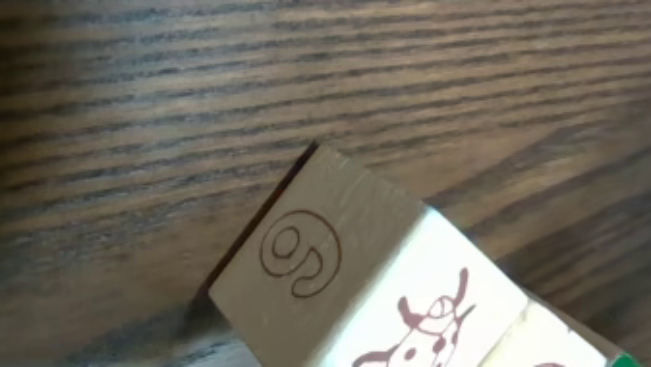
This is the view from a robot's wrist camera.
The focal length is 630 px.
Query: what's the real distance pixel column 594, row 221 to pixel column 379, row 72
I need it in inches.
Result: distance from pixel column 594, row 221 to pixel column 379, row 72 is roughly 2.9in
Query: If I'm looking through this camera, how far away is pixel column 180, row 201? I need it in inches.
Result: The picture puts pixel column 180, row 201 at a depth of 3.7in.
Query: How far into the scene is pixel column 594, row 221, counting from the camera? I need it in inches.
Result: Relative to the camera, pixel column 594, row 221 sits at a depth of 5.9in.
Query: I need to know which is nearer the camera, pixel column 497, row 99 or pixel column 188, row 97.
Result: Between pixel column 188, row 97 and pixel column 497, row 99, the nearer to the camera turns out to be pixel column 188, row 97.
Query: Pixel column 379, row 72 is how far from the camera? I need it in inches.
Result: In this image, the depth of pixel column 379, row 72 is roughly 4.1in.
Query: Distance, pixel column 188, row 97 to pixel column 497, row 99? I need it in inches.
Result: Measured point to point, pixel column 188, row 97 and pixel column 497, row 99 are 2.3in apart.
